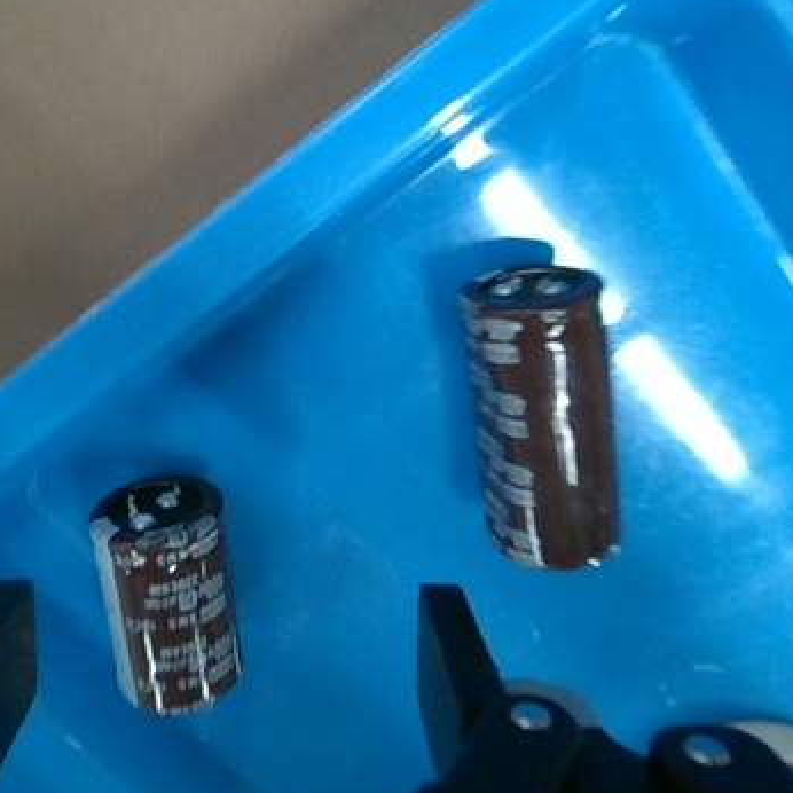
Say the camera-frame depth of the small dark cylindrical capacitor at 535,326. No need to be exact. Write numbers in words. seven inches
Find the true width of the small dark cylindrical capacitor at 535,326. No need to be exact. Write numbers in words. one inch
